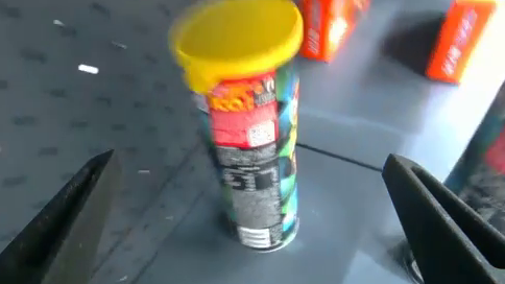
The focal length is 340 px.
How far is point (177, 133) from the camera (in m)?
0.32
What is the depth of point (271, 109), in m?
0.19
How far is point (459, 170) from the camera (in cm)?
20.3
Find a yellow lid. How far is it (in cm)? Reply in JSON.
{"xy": [237, 36], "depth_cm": 17.3}
